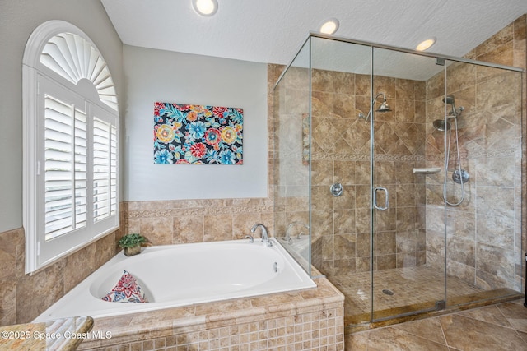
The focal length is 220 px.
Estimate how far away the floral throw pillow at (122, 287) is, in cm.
145.7
